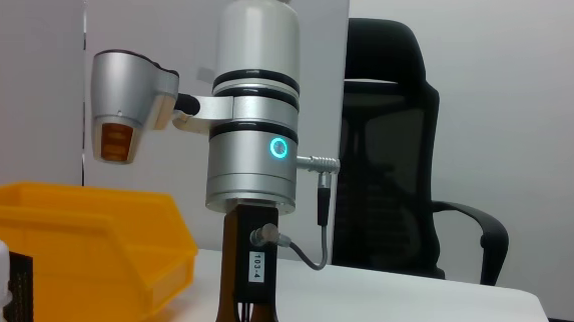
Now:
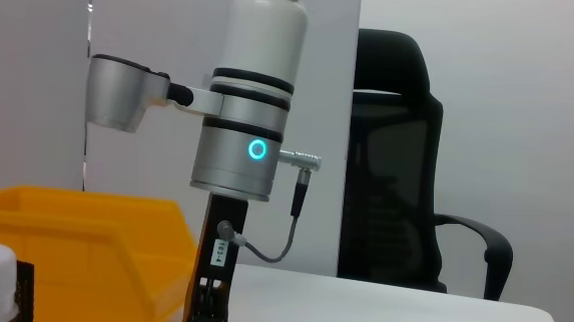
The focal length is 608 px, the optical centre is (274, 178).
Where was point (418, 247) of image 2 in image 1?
[416, 234]
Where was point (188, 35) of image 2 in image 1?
[181, 31]
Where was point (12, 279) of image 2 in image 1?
[5, 270]
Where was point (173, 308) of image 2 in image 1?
[169, 297]
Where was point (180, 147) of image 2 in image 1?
[176, 141]
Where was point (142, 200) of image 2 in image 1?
[138, 193]
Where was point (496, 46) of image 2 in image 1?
[493, 32]
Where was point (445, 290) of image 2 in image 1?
[443, 276]
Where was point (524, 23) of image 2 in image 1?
[520, 9]
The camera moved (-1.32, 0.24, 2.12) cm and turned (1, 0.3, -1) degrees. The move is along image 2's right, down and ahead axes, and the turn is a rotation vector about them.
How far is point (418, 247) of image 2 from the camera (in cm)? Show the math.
Same point in image 1: (416, 234)
Lens distortion: small
Corrected for the turn = (416, 234) rotated by (-1, -0.3, 1) degrees = (412, 247)
Parallax in x = 412 − 418 = -6 px, too small to triangulate
Depth ≈ 184.7 cm
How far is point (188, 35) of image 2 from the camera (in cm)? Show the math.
Same point in image 1: (181, 31)
Lens distortion: small
Corrected for the turn = (181, 31) rotated by (-1, -0.3, 1) degrees = (181, 40)
Parallax in x = 181 − 188 = -7 px, too small to triangulate
Depth ≈ 89.4 cm
